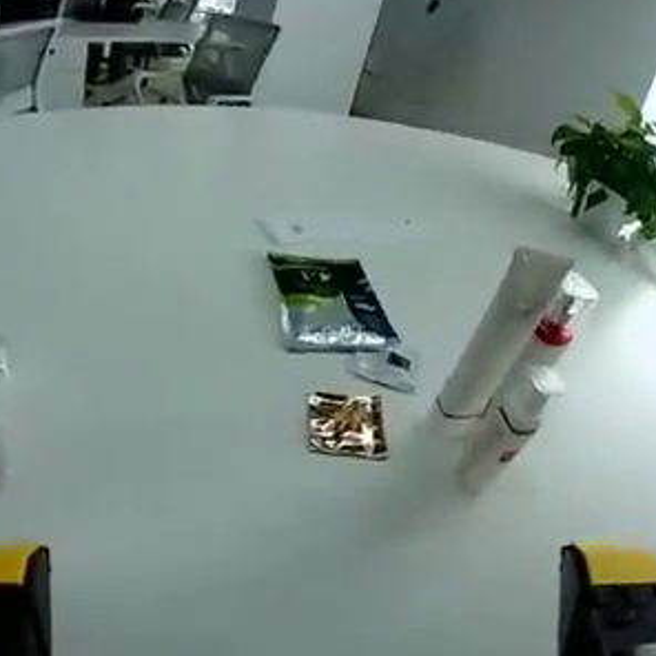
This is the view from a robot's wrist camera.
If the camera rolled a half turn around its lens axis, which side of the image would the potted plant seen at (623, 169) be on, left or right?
left
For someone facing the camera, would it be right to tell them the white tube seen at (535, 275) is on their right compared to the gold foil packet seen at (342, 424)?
no
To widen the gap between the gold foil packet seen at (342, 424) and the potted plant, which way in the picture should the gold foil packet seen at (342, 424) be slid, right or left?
left
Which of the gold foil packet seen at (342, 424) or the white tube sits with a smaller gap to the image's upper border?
the white tube
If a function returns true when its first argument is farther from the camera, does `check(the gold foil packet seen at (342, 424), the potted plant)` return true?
no
